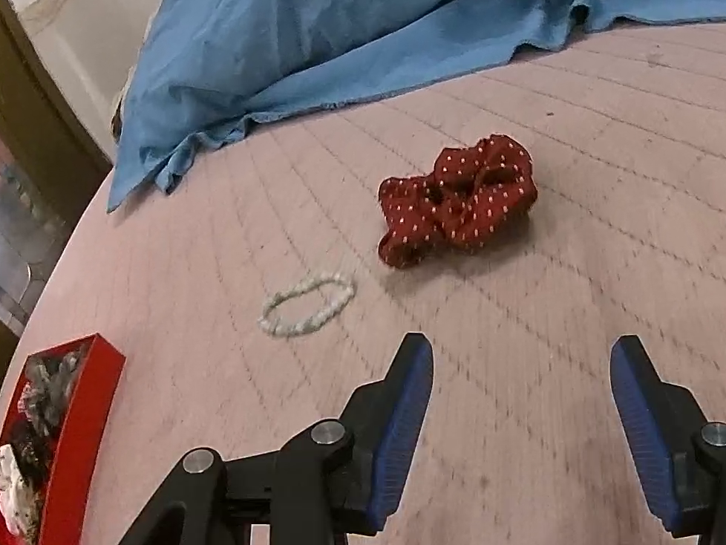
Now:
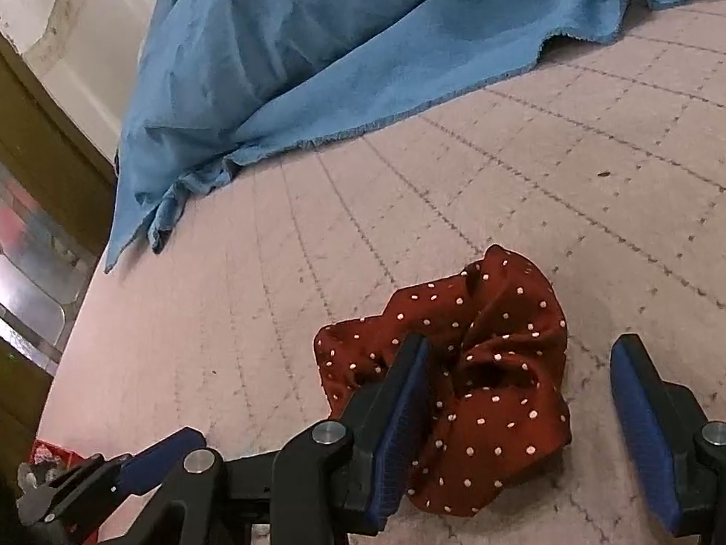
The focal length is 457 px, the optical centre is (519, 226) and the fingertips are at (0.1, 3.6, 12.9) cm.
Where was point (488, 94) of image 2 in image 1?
[475, 77]
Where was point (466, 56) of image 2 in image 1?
[458, 52]
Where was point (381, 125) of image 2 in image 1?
[395, 94]
